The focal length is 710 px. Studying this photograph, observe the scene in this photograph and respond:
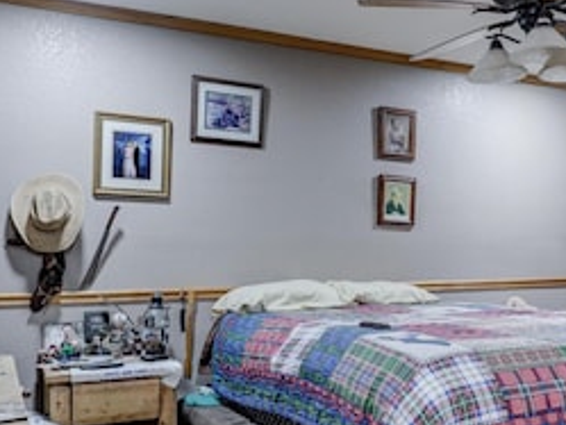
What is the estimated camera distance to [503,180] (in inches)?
197

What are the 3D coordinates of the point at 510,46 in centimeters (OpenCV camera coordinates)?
(135, -98, 412)

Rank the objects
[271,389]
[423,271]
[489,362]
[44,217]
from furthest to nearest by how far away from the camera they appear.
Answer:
[423,271] → [44,217] → [271,389] → [489,362]

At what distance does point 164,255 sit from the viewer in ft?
13.2

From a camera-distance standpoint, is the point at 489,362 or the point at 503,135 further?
the point at 503,135

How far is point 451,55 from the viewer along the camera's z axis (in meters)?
4.59

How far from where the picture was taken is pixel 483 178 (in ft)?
16.2

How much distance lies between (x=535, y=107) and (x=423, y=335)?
3.00 m

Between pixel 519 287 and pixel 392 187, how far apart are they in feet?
4.24

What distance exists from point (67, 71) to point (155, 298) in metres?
1.27

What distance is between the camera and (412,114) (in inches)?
185

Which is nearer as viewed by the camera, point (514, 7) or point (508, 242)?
point (514, 7)

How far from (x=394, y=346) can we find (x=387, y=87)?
2.56 m

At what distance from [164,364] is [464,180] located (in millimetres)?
2468

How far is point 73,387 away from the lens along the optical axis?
3308 mm

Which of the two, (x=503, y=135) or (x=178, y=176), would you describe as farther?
(x=503, y=135)

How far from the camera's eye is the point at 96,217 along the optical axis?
390 cm

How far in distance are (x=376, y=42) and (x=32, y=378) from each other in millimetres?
2694

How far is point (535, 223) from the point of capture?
5090 mm

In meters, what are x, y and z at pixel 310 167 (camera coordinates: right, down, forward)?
(0.19, -0.27, 4.41)

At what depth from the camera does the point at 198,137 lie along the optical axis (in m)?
4.13

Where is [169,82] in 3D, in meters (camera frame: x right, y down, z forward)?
(-0.61, -0.71, 4.11)

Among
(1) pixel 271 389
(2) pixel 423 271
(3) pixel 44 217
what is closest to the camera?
(1) pixel 271 389
